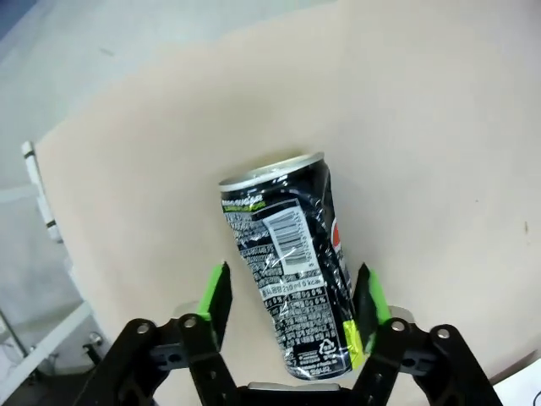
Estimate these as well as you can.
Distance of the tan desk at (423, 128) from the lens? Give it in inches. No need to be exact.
6 inches

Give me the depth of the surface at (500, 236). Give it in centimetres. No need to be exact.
17 centimetres

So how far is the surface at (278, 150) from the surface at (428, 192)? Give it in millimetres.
92 millimetres

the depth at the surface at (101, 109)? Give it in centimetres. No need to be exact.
17 centimetres

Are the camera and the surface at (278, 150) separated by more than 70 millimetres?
yes

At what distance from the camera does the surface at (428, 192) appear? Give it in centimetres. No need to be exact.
16 centimetres

